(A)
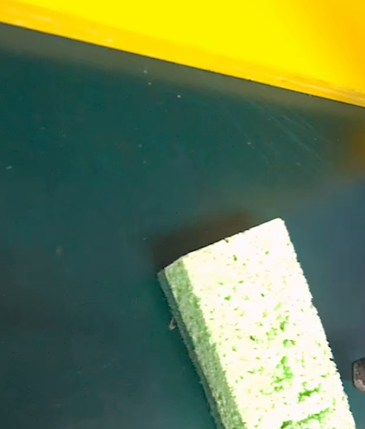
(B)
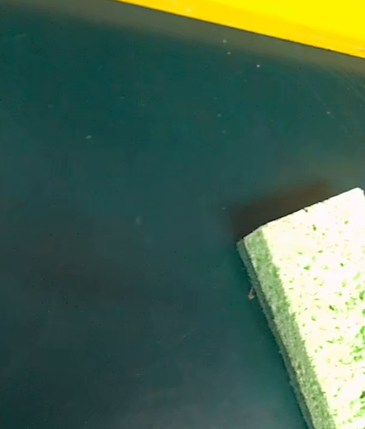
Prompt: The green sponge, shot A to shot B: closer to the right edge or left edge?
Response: right edge

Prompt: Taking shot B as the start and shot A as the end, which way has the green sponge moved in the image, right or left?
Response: left

